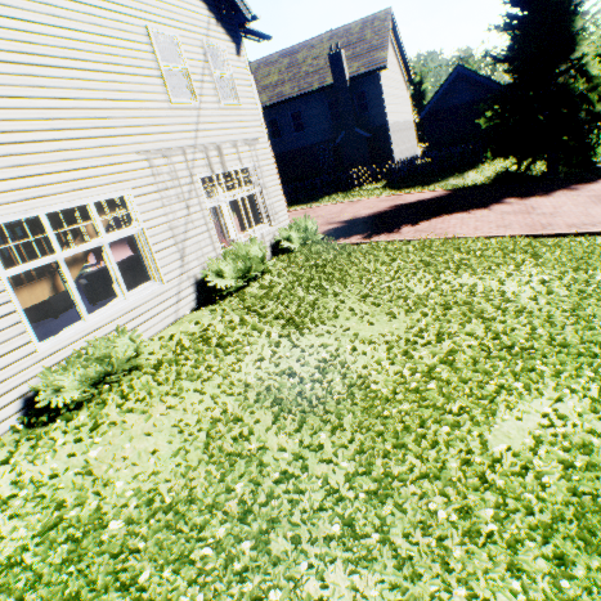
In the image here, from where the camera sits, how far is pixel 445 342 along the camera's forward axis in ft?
22.3

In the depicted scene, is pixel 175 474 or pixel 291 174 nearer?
pixel 175 474

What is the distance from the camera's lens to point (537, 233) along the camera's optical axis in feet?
38.6

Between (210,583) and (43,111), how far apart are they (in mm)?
7252

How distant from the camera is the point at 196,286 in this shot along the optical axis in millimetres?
9713

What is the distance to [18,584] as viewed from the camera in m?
3.97

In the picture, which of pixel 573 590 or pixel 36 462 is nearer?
pixel 573 590

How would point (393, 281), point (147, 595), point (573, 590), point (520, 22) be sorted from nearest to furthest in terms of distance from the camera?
1. point (573, 590)
2. point (147, 595)
3. point (393, 281)
4. point (520, 22)

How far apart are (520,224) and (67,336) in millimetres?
13008

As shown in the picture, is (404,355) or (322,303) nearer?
(404,355)

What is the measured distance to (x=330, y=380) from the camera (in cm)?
617

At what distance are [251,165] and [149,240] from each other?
4.84 m

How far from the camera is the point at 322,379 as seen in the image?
6.24m

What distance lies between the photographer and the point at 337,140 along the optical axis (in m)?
29.1

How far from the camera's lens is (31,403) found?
638cm

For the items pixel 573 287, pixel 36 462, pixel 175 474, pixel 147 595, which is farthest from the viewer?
pixel 573 287

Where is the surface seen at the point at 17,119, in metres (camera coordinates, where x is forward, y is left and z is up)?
(6.49, 4.35, 2.81)

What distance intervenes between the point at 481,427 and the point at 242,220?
2349 centimetres

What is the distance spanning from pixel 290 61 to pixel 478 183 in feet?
62.8

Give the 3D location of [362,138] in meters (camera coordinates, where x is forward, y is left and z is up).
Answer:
(28.38, -4.38, 11.39)

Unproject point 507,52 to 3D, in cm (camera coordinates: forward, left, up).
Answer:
(1951, -1022, 1224)

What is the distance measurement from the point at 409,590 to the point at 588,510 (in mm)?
1773

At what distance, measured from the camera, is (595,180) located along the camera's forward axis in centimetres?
1790
